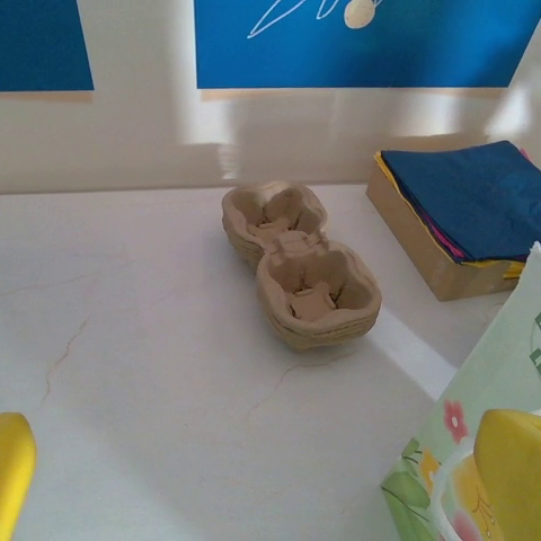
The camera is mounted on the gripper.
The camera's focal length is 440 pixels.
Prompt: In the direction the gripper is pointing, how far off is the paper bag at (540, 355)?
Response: 65 millimetres forward.

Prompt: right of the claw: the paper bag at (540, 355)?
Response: Yes.

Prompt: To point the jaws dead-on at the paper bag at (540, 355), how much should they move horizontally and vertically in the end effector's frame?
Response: 108 millimetres right and 28 millimetres down.

